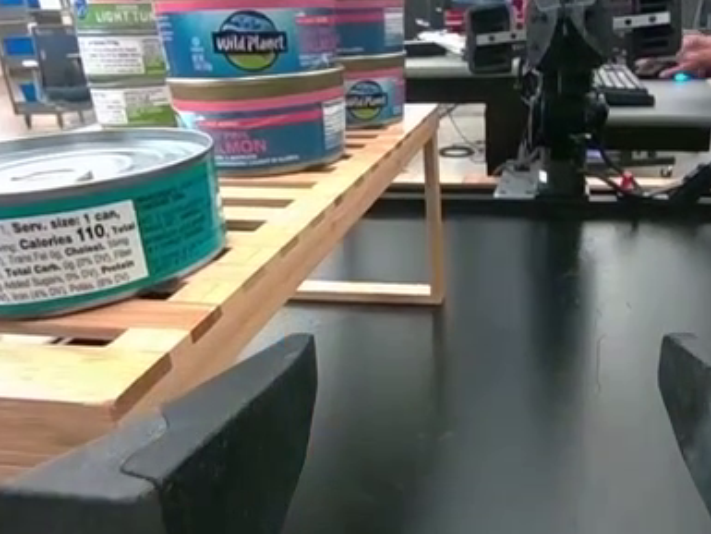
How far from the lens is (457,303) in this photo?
1.647 ft

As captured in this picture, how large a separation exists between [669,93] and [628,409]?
99.1 cm

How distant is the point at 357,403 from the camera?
394mm

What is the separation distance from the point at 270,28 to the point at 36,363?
17.8 cm

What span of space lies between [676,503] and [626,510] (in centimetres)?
2.6

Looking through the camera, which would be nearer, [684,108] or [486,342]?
[486,342]

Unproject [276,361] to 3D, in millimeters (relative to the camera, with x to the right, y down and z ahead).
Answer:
(-12, 14, 94)

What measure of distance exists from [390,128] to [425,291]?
174mm

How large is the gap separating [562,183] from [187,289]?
60.2 centimetres

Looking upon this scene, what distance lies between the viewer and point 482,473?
319mm

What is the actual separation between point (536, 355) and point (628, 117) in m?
0.694

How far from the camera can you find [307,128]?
0.282 metres

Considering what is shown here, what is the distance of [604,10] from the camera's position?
0.476 meters

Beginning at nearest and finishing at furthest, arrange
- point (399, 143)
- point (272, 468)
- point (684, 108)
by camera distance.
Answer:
point (272, 468)
point (399, 143)
point (684, 108)

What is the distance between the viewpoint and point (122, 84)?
41.0cm

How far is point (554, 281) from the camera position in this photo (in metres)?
0.521

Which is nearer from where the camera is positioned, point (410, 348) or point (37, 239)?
point (37, 239)

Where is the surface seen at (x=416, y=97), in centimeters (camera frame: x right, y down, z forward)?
(11.3, -30.8, 107.3)

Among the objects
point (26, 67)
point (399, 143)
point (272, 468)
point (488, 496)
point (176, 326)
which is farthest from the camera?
point (26, 67)

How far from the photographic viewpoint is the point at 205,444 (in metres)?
0.068

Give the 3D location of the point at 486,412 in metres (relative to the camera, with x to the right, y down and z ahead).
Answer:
(0.082, 0.091, 0.367)

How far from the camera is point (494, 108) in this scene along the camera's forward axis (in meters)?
1.011

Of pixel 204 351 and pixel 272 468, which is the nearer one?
pixel 272 468
